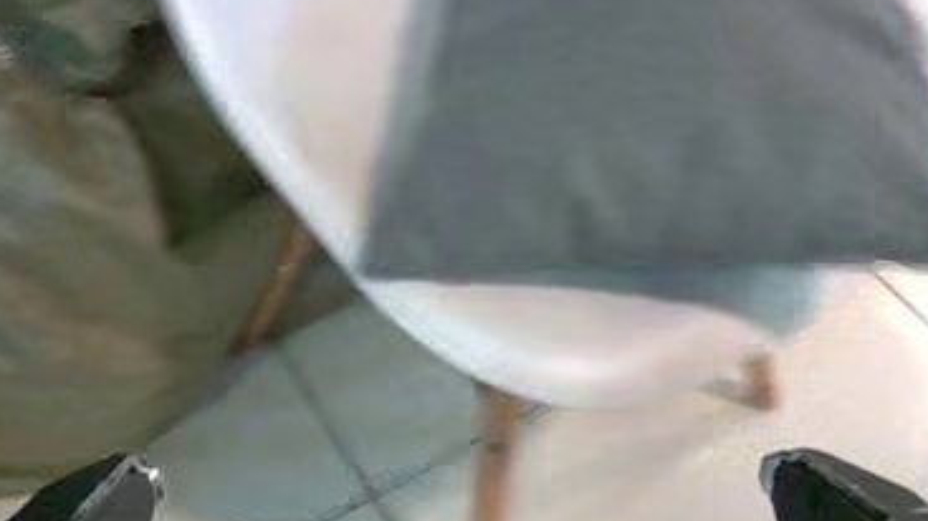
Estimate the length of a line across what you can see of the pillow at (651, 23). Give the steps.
True span ≈ 30.5 cm
Endpoints: (404, 33), (907, 14)
Apparent span = sqrt((907 - 404)^2 + (33 - 14)^2) = 503 px
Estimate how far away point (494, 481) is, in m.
0.83
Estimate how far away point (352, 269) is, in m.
0.59
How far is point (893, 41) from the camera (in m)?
0.54
